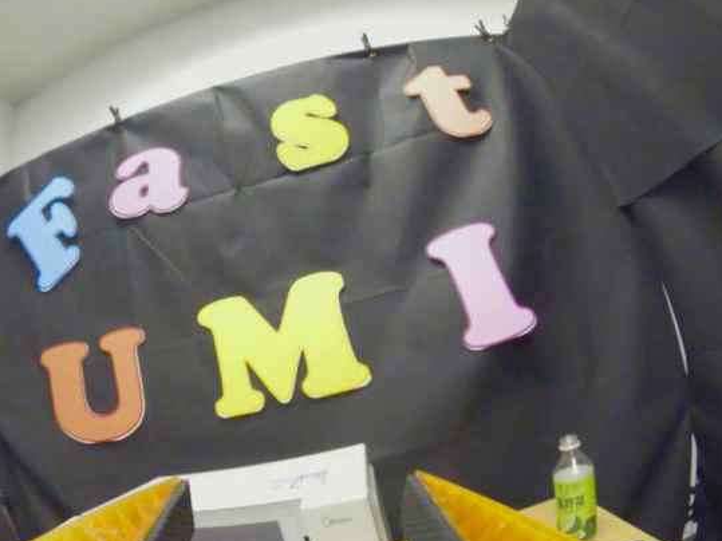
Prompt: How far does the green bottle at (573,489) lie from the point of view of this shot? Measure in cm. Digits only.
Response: 46

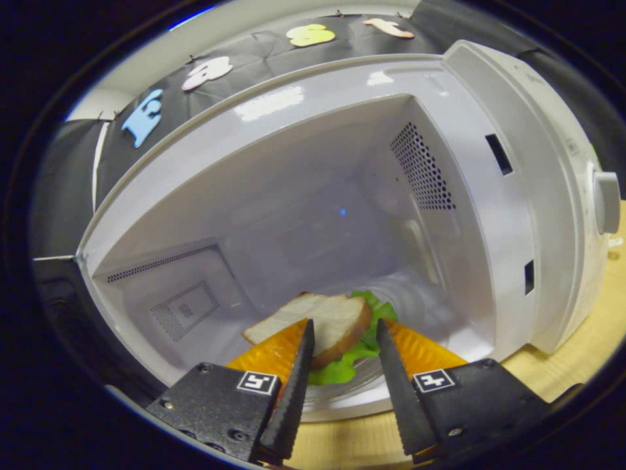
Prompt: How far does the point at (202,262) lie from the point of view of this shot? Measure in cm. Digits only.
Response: 28

